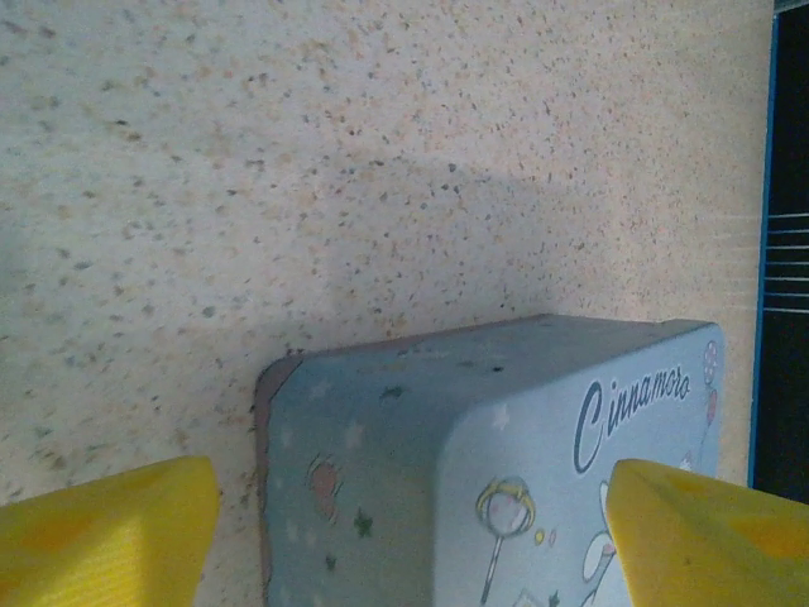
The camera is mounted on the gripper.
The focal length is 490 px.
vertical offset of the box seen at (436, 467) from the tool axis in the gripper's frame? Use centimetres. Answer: 0.4 up
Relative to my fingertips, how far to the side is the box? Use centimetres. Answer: 0.5 to the right
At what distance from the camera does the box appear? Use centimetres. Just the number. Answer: 9.1
